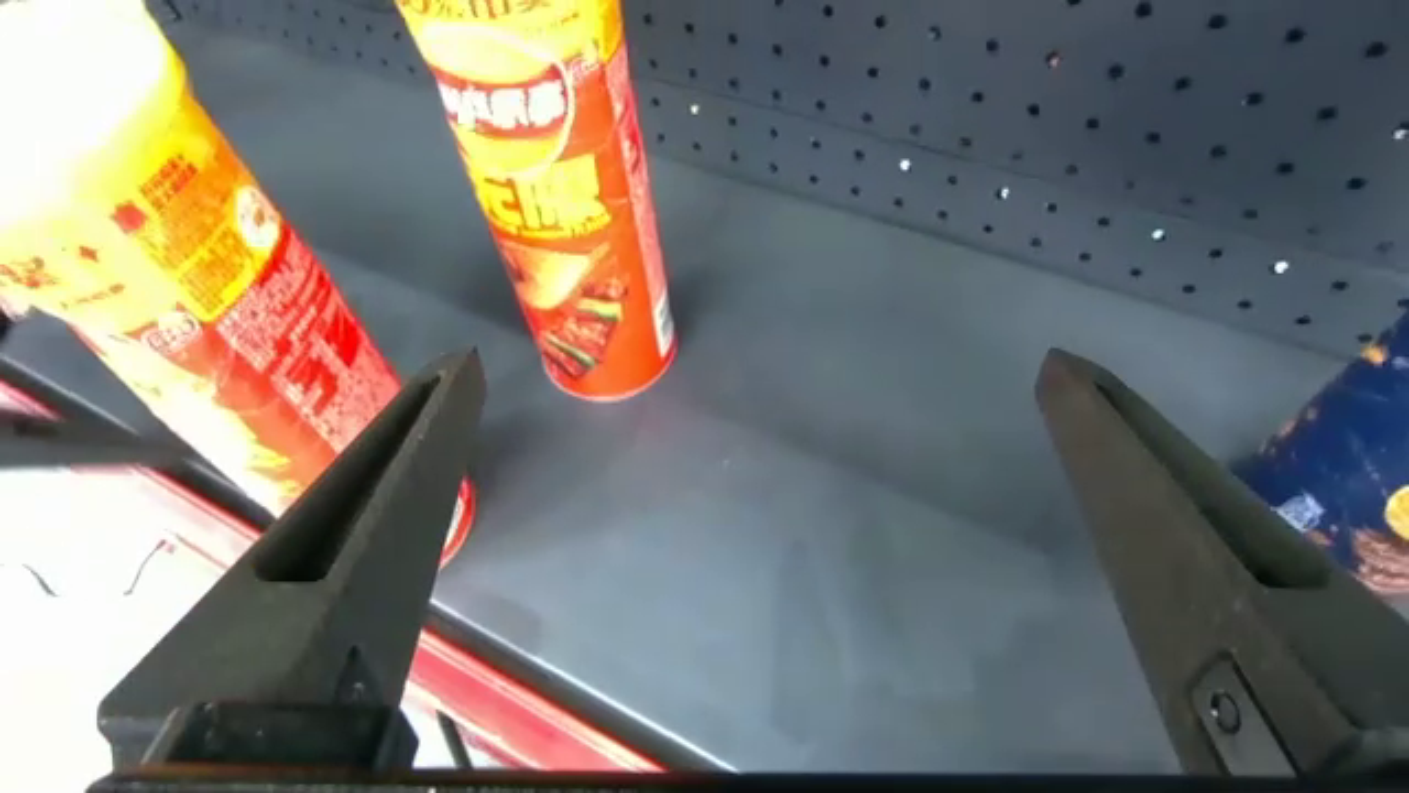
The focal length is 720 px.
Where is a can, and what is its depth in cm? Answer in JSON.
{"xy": [525, 56], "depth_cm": 18.8}
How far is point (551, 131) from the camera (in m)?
0.210
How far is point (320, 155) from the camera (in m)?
0.452
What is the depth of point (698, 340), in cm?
34.7
